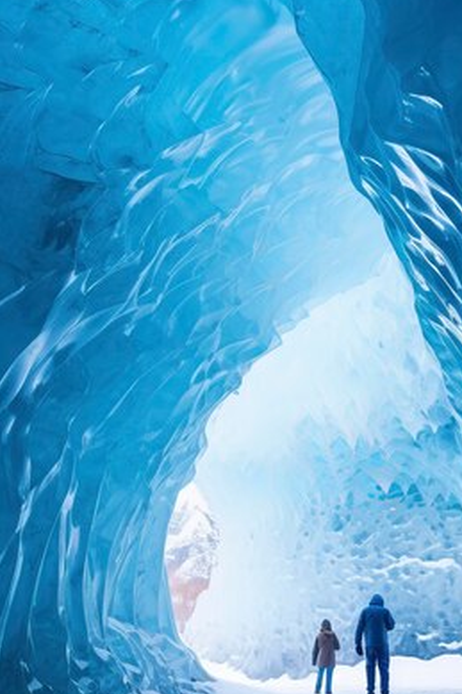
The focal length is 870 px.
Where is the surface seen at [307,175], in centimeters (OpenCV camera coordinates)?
(84, -188, 947)

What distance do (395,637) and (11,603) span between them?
1120 centimetres

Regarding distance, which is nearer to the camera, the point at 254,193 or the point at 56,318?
the point at 56,318

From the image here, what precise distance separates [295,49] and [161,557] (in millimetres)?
7948

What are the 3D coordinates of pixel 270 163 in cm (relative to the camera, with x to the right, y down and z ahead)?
(39, -184, 864)

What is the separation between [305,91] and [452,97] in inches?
188

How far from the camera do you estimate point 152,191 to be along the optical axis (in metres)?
7.50

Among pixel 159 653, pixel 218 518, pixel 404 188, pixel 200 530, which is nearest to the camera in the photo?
pixel 404 188

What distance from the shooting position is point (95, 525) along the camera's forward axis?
955cm

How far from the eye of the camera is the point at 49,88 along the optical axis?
5.92 m

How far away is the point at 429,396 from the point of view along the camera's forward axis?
1739cm

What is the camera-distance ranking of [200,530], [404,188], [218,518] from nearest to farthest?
[404,188], [218,518], [200,530]

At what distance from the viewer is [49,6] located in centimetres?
561

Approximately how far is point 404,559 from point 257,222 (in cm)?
986

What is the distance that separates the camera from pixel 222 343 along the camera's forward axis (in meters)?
10.8

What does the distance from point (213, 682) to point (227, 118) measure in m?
8.40

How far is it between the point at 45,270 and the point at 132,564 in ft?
20.6

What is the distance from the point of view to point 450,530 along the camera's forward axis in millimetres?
16872

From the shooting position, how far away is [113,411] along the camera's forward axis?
29.0ft

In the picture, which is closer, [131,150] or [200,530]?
[131,150]

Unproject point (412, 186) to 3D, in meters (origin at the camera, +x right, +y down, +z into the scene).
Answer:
(1.05, -0.93, 4.97)

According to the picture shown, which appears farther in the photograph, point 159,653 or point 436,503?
point 436,503

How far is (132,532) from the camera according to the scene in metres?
11.0
